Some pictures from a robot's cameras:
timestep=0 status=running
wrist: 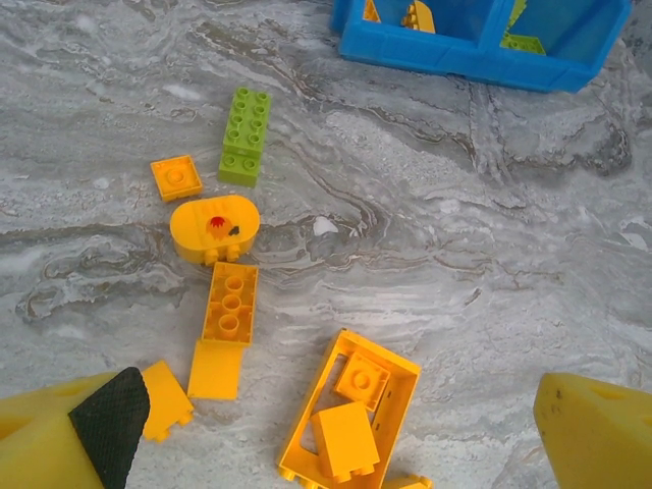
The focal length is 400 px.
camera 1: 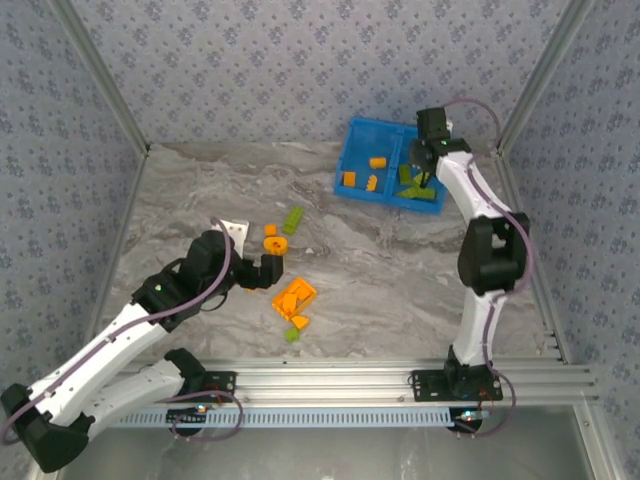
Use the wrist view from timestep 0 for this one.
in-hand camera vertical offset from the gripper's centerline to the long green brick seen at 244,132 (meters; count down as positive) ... -0.014
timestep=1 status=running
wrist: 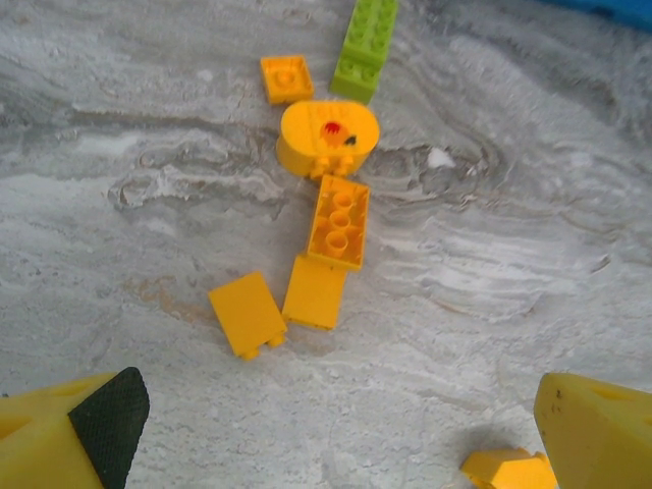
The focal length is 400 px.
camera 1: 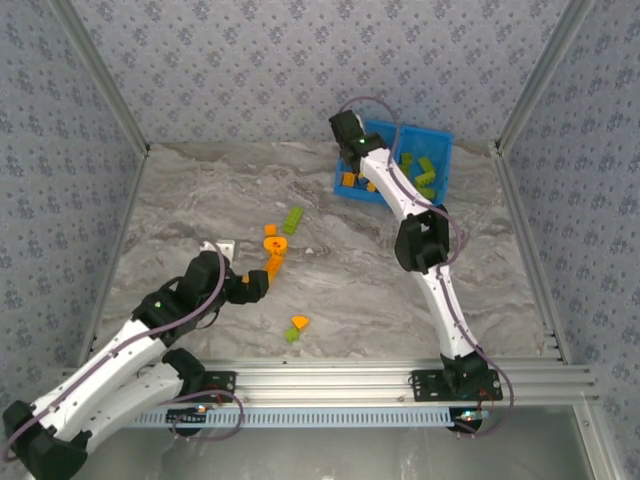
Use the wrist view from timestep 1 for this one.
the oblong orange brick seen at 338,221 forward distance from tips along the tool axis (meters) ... 0.158
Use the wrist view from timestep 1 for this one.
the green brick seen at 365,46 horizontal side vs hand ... right
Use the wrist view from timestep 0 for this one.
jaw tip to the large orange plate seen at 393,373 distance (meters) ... 0.220
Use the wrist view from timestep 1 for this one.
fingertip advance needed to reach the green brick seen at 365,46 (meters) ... 0.244
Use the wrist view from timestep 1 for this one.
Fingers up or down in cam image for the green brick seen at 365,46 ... up
